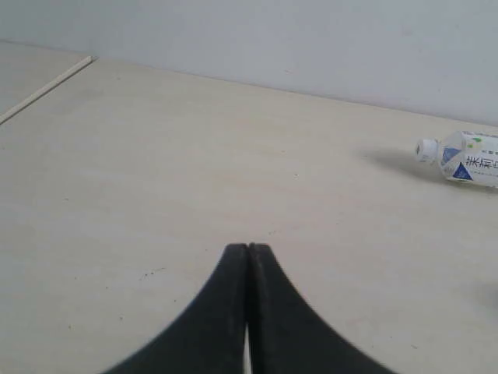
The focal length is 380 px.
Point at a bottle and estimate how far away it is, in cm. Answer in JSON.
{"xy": [465, 157], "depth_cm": 45.5}
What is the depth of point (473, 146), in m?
0.45
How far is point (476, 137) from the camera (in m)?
0.46
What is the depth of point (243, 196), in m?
0.42
